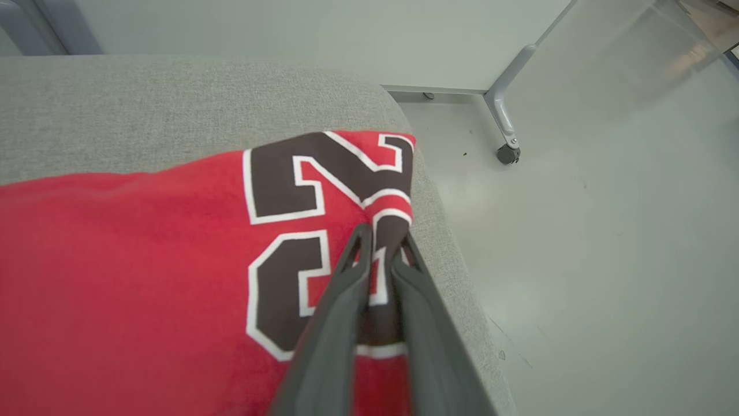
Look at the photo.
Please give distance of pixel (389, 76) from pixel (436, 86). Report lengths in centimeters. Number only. 15
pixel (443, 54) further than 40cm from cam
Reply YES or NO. YES
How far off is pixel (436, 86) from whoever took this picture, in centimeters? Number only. 78
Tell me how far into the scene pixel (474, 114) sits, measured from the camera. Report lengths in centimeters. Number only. 83
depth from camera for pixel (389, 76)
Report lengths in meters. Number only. 0.71
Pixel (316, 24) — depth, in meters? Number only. 0.54
